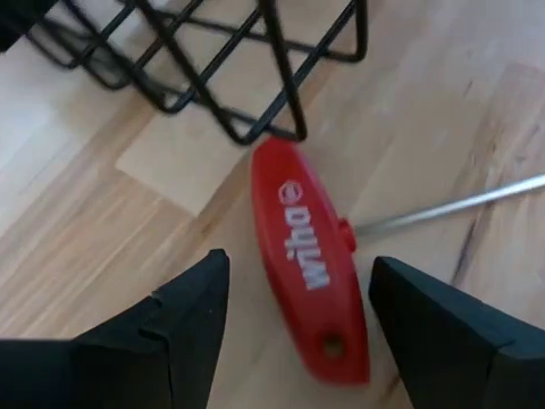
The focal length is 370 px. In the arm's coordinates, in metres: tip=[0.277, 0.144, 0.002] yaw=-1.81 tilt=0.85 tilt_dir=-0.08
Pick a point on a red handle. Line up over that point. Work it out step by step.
Red handle: at (307, 243)
Going straight down, the gripper lands at: (305, 272)
Gap right in the image ≈ 0.003 m
Gap up in the image ≈ 0.001 m
Image right, in the arm's axes = (cos(yaw), sin(yaw)) = (cos(-1.81), sin(-1.81)) = (-0.237, -0.972)
Image up, in the arm's axes = (-sin(yaw), cos(yaw)) = (0.972, -0.237)
Move = gap right * image right + gap up * image up = 0.003 * (-0.237, -0.972) + 0.001 * (0.972, -0.237) = (0.000, -0.003) m
Target = tip + move = (0.277, 0.144) + (0.000, -0.003) = (0.277, 0.141) m
Length of the move = sqrt(0.000^2 + (-0.003)^2) = 0.003 m
Already lined up (within 0.02 m)? 0.003 < 0.02, so yes
